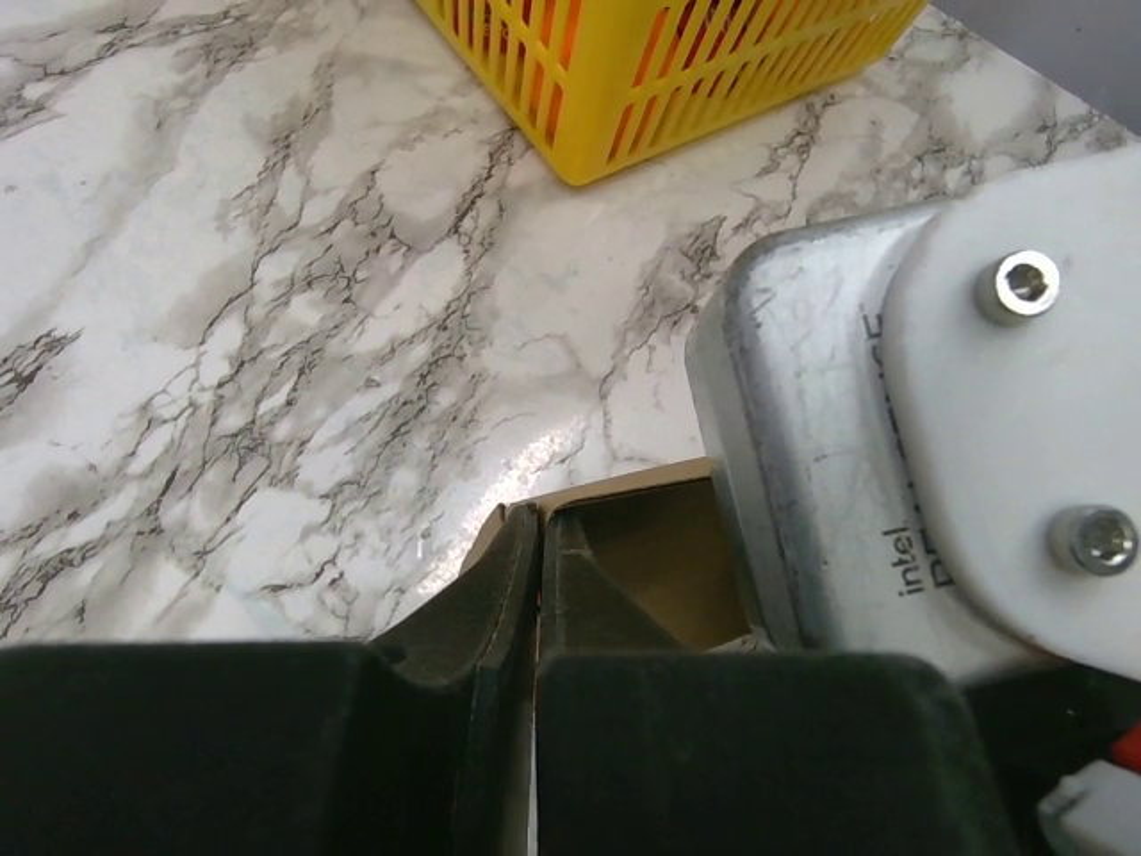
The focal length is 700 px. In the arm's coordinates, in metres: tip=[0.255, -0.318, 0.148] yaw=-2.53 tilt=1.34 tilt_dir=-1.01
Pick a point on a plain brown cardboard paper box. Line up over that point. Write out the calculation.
Plain brown cardboard paper box: at (671, 580)
Spot straight below the gripper: (492, 639)
Offset right in the image ≈ 0.038 m
Offset up in the image ≈ -0.002 m
Image right, in the arm's axes = (cos(yaw), sin(yaw)) = (cos(-2.53), sin(-2.53)) = (-0.819, -0.574)
Image up, in the arm's axes = (-sin(yaw), cos(yaw)) = (0.574, -0.819)
Move = offset right × image right + offset up × image up = 0.038 × (-0.819, -0.574) + (-0.002) × (0.574, -0.819) = (-0.032, -0.020) m
New position = tip + move = (0.255, -0.318) + (-0.032, -0.020) = (0.223, -0.338) m
Distance to move = √((-0.032)² + (-0.020)²) = 0.038 m
Already lined up (within 0.02 m)? 0.038 ≥ 0.02, so no
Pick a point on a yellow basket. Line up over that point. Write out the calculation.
Yellow basket: at (608, 84)
Spot straight below the gripper: (492, 639)
Offset right in the image ≈ 0.030 m
Offset up in the image ≈ 0.210 m
Image right, in the arm's axes = (cos(yaw), sin(yaw)) = (cos(-2.53), sin(-2.53)) = (-0.819, -0.574)
Image up, in the arm's axes = (-sin(yaw), cos(yaw)) = (0.574, -0.819)
Move = offset right × image right + offset up × image up = 0.030 × (-0.819, -0.574) + 0.210 × (0.574, -0.819) = (0.096, -0.189) m
New position = tip + move = (0.255, -0.318) + (0.096, -0.189) = (0.351, -0.507) m
Distance to move = √(0.096² + (-0.189)²) = 0.212 m
Already lined up (within 0.02 m)? 0.212 ≥ 0.02, so no
